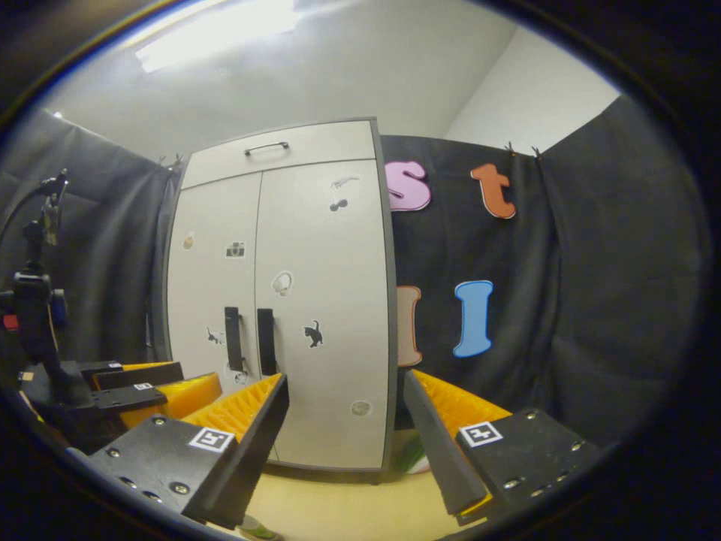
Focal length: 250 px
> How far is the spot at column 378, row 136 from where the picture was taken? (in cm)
It's roughly 49.7 centimetres from the lens.
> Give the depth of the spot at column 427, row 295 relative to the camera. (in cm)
The spot at column 427, row 295 sits about 79.9 centimetres away.
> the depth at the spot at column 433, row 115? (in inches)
Close to 68.5 inches.
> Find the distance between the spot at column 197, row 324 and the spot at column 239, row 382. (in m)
Looks like 0.179 metres.
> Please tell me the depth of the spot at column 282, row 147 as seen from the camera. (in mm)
500 millimetres, roughly.
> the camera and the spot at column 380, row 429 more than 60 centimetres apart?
no
